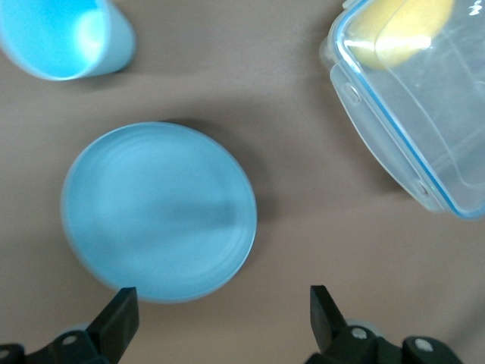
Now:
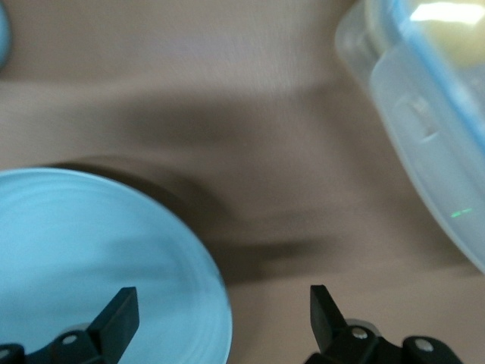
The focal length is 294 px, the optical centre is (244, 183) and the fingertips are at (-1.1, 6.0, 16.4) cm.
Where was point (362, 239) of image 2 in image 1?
[335, 173]
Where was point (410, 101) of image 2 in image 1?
[349, 85]
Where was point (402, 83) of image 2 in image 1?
[344, 76]
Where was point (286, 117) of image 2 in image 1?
[291, 96]
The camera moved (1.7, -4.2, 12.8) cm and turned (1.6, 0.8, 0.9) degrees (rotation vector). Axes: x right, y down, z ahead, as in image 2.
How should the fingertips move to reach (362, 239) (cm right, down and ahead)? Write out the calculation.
Match in image 1: (335, 173)
Lens distortion: small
Without the rotation = (335, 173) rotated by (-1.6, -0.8, -0.9) degrees = (330, 180)
Shift in y = 180 − 239 = -59 px
Pixels from centre = 180 − 183 = -3 px
Depth = (focal length × move down − pixels from centre × move ahead) / shift = (294 × (-4.2) − (-3) × 12.8) / (-59) = (-1234.8 − (-38.4)) / (-59) = -1196.4 / (-59) = 20.3 cm
Right of the camera = (x − centre x) × depth / focal length = (362 − 244) × 20.3 / 294 = 8.1 cm
Down from the camera = (y − centre y) × depth / focal length = (239 − 183) × 20.3 / 294 = 3.9 cm
From the fingertips = (right, down, depth) − fingertips = (8.1, 3.9, 20.3) − (-1.1, 6.0, 16.4) = (9.2, -2.1, 3.9) cm
Would the fingertips close on that exact spot? no
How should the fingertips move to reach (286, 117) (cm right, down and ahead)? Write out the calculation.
Match in image 1: (291, 96)
Lens distortion: small
Without the rotation = (291, 96) rotated by (-1.6, -0.8, -0.9) degrees = (285, 104)
Shift in y = 104 − 117 = -13 px
Pixels from centre = 104 − 183 = -79 px
Depth = (focal length × move down − pixels from centre × move ahead) / shift = (294 × (-4.2) − (-79) × 12.8) / (-13) = (-1234.8 − (-1011.2)) / (-13) = -223.6 / (-13) = 17.2 cm
Right of the camera = (x − centre x) × depth / focal length = (286 − 244) × 17.2 / 294 = 2.5 cm
Down from the camera = (y − centre y) × depth / focal length = (117 − 183) × 17.2 / 294 = -3.9 cm
From the fingertips = (right, down, depth) − fingertips = (2.5, -3.9, 17.2) − (-1.1, 6.0, 16.4) = (3.6, -9.9, 0.8) cm
Would the fingertips close on that exact spot? no
